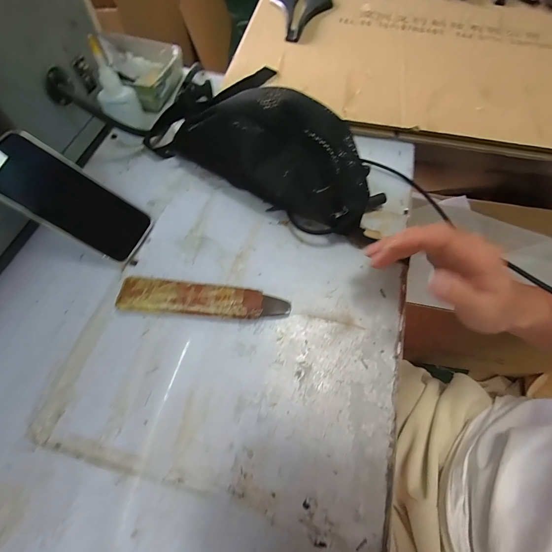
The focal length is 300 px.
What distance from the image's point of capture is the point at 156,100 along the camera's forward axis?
478 millimetres

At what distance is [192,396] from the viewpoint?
0.969 ft

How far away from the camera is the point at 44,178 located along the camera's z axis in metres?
0.32

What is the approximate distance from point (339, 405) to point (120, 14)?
1.96 m

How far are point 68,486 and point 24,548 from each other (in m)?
0.05

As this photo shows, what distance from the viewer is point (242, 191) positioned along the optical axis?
41.4cm

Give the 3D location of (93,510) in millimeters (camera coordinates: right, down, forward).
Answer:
(-156, 201, 253)

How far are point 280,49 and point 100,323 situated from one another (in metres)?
0.56

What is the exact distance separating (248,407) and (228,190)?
11.13 inches

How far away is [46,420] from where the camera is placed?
0.28m

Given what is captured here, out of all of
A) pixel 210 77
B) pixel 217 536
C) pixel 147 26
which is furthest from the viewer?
pixel 147 26

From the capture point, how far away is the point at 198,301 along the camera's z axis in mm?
324

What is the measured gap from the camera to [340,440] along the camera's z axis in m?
0.28

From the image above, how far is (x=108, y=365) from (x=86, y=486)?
0.340 ft

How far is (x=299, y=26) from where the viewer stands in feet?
1.94

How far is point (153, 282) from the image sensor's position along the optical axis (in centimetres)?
33.2

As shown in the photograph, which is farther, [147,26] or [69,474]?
[147,26]

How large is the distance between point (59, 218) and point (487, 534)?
571 mm

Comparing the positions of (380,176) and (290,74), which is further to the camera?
(290,74)

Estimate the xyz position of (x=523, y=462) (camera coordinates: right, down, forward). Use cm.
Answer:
(26.3, 19.9, 31.5)

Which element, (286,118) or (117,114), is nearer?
(286,118)

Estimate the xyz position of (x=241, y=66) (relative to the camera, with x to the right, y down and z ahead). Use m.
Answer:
(-0.061, -0.370, 0.523)

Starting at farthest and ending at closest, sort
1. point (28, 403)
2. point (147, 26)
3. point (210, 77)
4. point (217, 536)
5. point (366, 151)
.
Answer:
point (147, 26)
point (210, 77)
point (366, 151)
point (28, 403)
point (217, 536)
